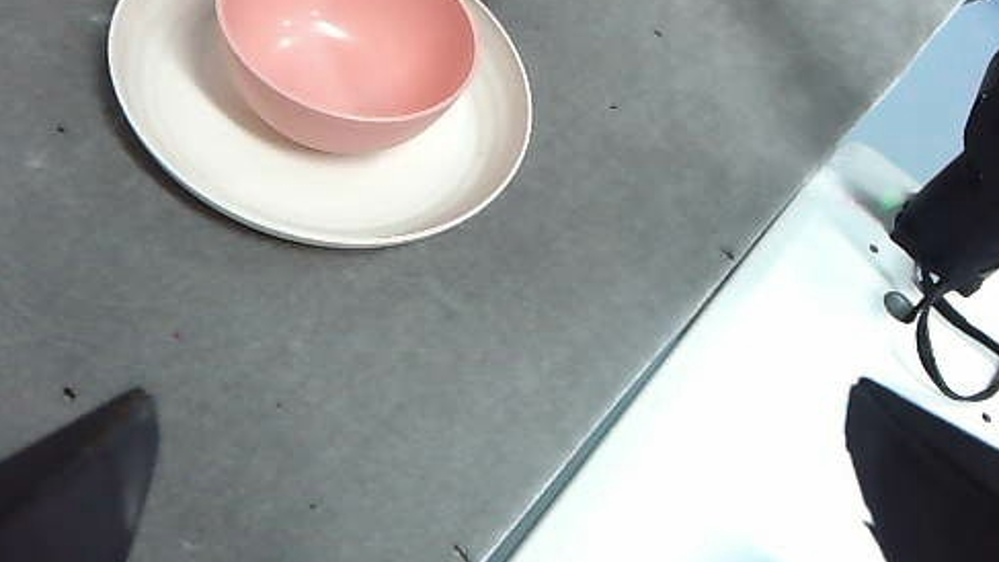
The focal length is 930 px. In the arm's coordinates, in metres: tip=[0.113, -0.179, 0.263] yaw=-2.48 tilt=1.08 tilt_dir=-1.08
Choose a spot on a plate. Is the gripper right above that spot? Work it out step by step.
Plate: at (173, 113)
Where the gripper would land: below the image
Error right in the image ≈ -0.088 m
Error up in the image ≈ 0.241 m
Image right, in the arm's axes = (cos(yaw), sin(yaw)) = (cos(-2.48), sin(-2.48)) = (-0.789, -0.614)
Image up, in the arm's axes = (-sin(yaw), cos(yaw)) = (0.614, -0.789)
Move = error right × image right + error up × image up = -0.088 × (-0.789, -0.614) + 0.241 × (0.614, -0.789) = (0.217, -0.136) m
New position = tip + move = (0.113, -0.179) + (0.217, -0.136) = (0.330, -0.315) m
Length of the move = √(0.217² + (-0.136)²) = 0.256 m
Lined up (within 0.02 m)? 0.256 ≥ 0.02, so no
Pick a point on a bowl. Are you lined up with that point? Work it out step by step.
Bowl: at (349, 31)
Where the gripper would land: below the image
Error right in the image ≈ -0.017 m
Error up in the image ≈ 0.317 m
Image right, in the arm's axes = (cos(yaw), sin(yaw)) = (cos(-2.48), sin(-2.48)) = (-0.789, -0.614)
Image up, in the arm's axes = (-sin(yaw), cos(yaw)) = (0.614, -0.789)
Move = error right × image right + error up × image up = -0.017 × (-0.789, -0.614) + 0.317 × (0.614, -0.789) = (0.208, -0.240) m
New position = tip + move = (0.113, -0.179) + (0.208, -0.240) = (0.321, -0.419) m
Length of the move = √(0.208² + (-0.240)²) = 0.318 m
Lined up (within 0.02 m)? 0.318 ≥ 0.02, so no
